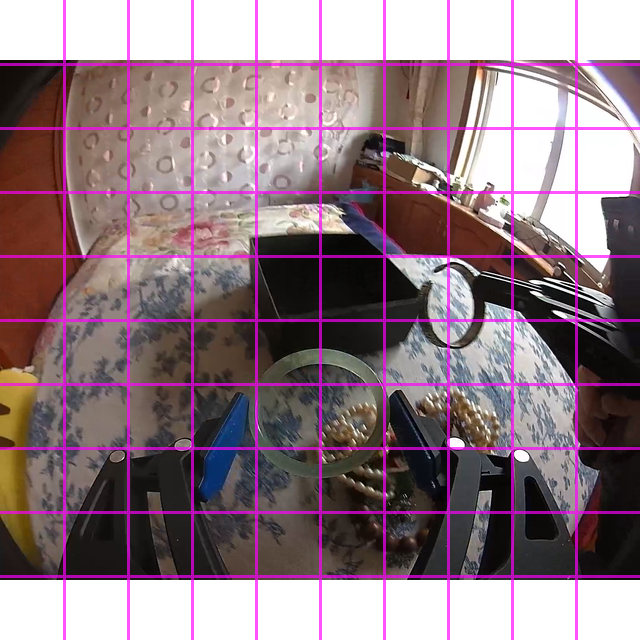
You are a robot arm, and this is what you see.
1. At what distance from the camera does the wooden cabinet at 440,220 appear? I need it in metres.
approx. 1.287 m
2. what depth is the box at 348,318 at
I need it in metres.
approx. 0.168 m
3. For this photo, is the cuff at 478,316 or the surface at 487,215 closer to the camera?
the cuff at 478,316
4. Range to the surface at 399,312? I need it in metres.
approx. 0.187 m
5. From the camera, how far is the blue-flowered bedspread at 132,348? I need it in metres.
approx. 0.179 m
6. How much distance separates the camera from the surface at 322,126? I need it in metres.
approx. 1.474 m
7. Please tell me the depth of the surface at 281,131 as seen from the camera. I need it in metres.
approx. 1.416 m
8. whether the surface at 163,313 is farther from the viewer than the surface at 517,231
no
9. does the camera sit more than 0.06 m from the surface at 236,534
yes
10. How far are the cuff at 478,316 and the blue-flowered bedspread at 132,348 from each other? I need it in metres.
approx. 0.289 m
